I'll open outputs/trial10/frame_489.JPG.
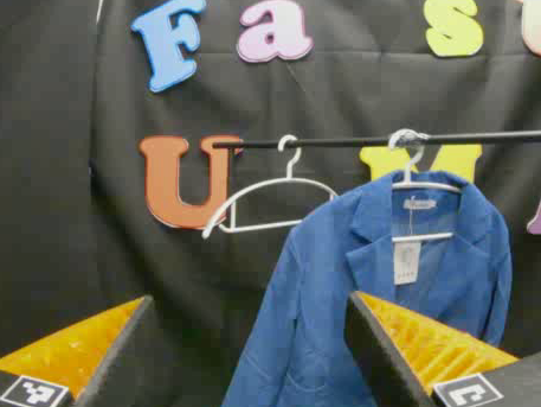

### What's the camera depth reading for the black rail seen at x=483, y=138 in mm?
approximately 460 mm

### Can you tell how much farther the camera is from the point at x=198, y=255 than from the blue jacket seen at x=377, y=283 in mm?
approximately 548 mm

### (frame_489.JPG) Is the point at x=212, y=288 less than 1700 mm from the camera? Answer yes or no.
yes

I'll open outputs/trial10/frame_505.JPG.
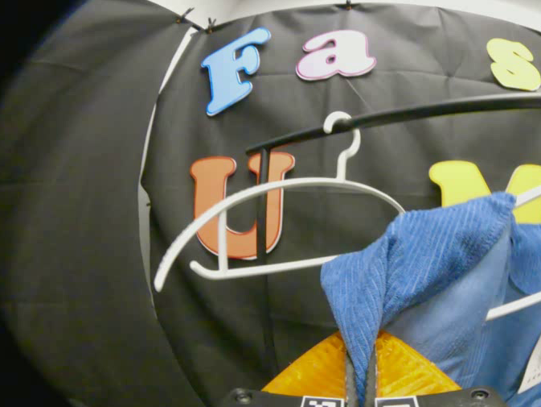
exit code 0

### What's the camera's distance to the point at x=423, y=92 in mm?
approximately 502 mm

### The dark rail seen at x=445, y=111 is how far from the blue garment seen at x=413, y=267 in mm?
approximately 163 mm

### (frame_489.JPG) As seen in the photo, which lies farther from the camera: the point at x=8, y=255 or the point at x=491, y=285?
the point at x=8, y=255

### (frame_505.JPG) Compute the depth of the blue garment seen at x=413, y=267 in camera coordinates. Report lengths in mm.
approximately 108 mm

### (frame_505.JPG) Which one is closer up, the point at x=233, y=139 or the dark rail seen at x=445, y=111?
the dark rail seen at x=445, y=111

